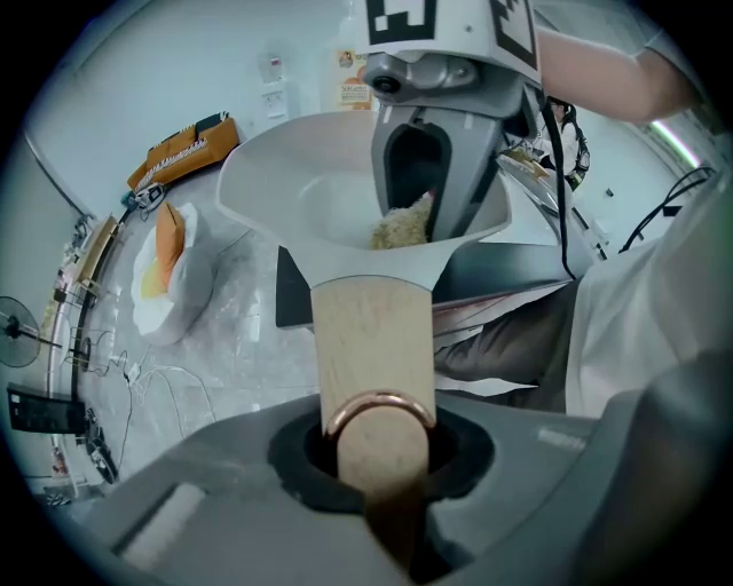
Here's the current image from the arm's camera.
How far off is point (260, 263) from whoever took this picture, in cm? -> 100.8 cm.
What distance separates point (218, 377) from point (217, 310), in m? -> 0.398 m.
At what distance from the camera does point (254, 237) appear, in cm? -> 108.6 cm.
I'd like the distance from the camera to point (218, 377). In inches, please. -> 28.0 in.
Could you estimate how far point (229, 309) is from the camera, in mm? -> 869 mm.
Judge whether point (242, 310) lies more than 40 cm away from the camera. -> Yes.
